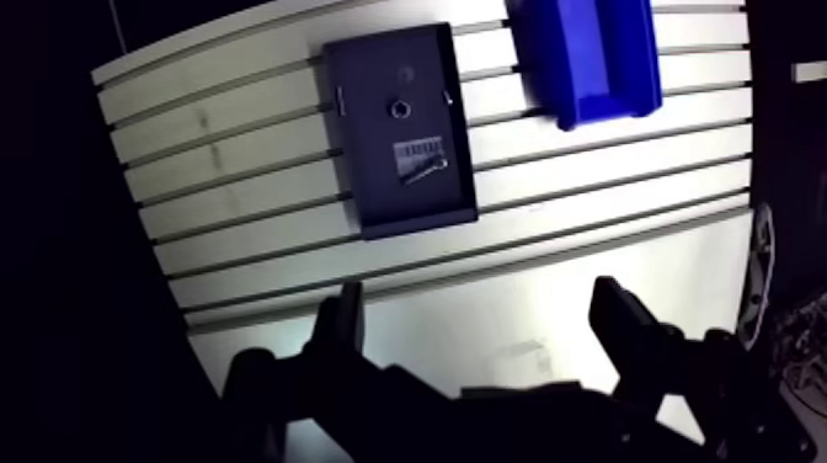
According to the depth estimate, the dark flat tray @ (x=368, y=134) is 48.1 cm from the camera.
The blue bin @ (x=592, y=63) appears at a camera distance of 46.1 cm.
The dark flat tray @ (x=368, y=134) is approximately 14.1 cm in width.
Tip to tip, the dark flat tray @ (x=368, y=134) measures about 21.0 cm.
